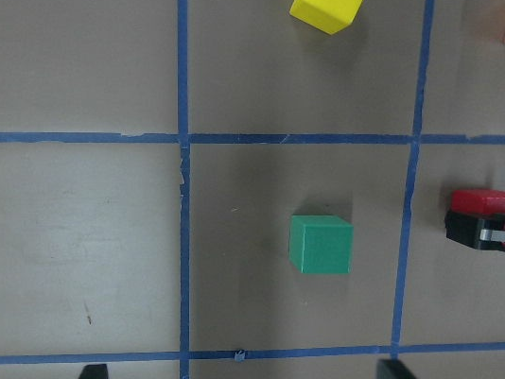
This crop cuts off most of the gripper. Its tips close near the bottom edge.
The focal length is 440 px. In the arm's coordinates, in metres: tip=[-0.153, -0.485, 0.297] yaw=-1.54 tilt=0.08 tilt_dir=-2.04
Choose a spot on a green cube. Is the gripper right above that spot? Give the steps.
Green cube: at (321, 238)
Where the gripper would land: (199, 226)
Offset right in the picture ≈ 0.114 m
Offset up in the picture ≈ -0.007 m
Picture right, in the arm's axes = (cos(yaw), sin(yaw)) = (cos(-1.54), sin(-1.54)) = (0.031, -1.000)
Picture up, in the arm's axes = (-sin(yaw), cos(yaw)) = (1.000, 0.031)
Move = offset right · picture right + offset up · picture up = 0.114 · (0.031, -1.000) + (-0.007) · (1.000, 0.031) = (-0.003, -0.114) m
Goal = tip + move = (-0.153, -0.485) + (-0.003, -0.114) = (-0.156, -0.599) m
Distance to move = √((-0.003)² + (-0.114)²) = 0.114 m
Lined up (within 0.02 m)? 0.114 ≥ 0.02, so no
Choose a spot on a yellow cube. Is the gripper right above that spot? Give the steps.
Yellow cube: at (329, 8)
Where the gripper would land: (199, 226)
Offset right in the picture ≈ 0.115 m
Offset up in the picture ≈ 0.199 m
Picture right, in the arm's axes = (cos(yaw), sin(yaw)) = (cos(-1.54), sin(-1.54)) = (0.031, -1.000)
Picture up, in the arm's axes = (-sin(yaw), cos(yaw)) = (1.000, 0.031)
Move = offset right · picture right + offset up · picture up = 0.115 · (0.031, -1.000) + 0.199 · (1.000, 0.031) = (0.203, -0.109) m
Goal = tip + move = (-0.153, -0.485) + (0.203, -0.109) = (0.050, -0.594) m
Distance to move = √(0.203² + (-0.109)²) = 0.230 m
Lined up (within 0.02 m)? 0.230 ≥ 0.02, so no
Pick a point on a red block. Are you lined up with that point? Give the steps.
Red block: at (484, 202)
Where the gripper would land: (199, 226)
Offset right in the picture ≈ 0.275 m
Offset up in the picture ≈ 0.024 m
Picture right, in the arm's axes = (cos(yaw), sin(yaw)) = (cos(-1.54), sin(-1.54)) = (0.031, -1.000)
Picture up, in the arm's axes = (-sin(yaw), cos(yaw)) = (1.000, 0.031)
Move = offset right · picture right + offset up · picture up = 0.275 · (0.031, -1.000) + 0.024 · (1.000, 0.031) = (0.033, -0.274) m
Goal = tip + move = (-0.153, -0.485) + (0.033, -0.274) = (-0.120, -0.759) m
Distance to move = √(0.033² + (-0.274)²) = 0.276 m
Lined up (within 0.02 m)? 0.276 ≥ 0.02, so no
